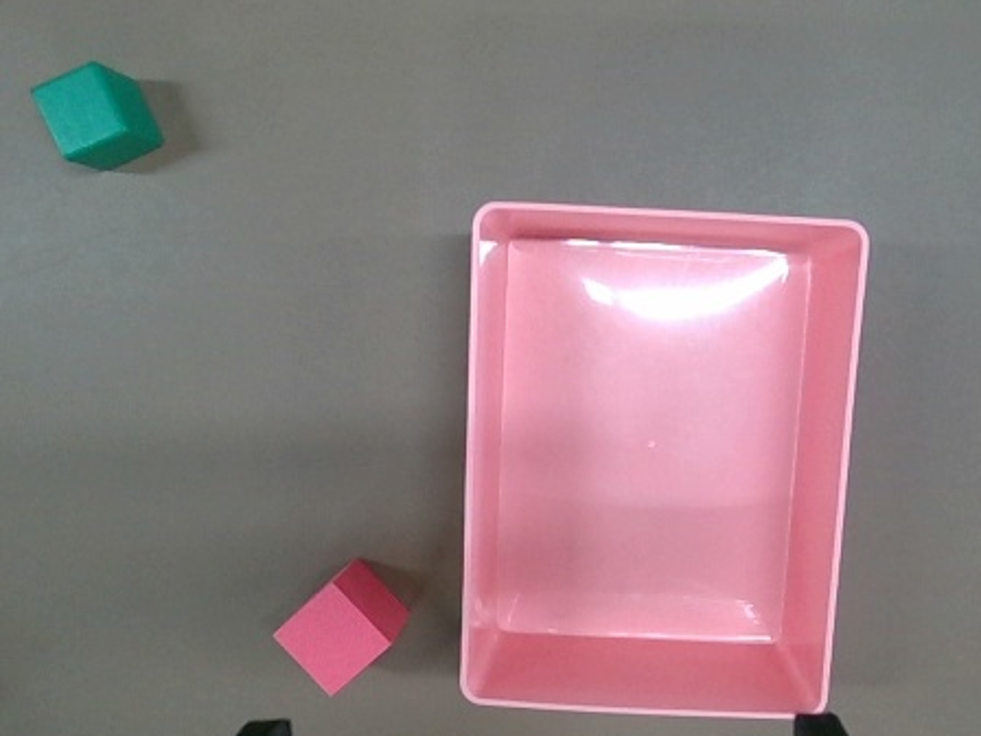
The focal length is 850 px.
Say how far the pink tray located at (666, 353) is from the green cube located at (97, 112).
A. 0.19 m
B. 0.41 m
Answer:
B. 0.41 m
What's the z-distance of the green cube located at (97, 112) from the camera?
A. 0.55 m
B. 0.28 m
C. 1.07 m
Answer:
A. 0.55 m
How wide does the green cube located at (97, 112) measure?
A. 0.04 m
B. 0.07 m
Answer:
B. 0.07 m
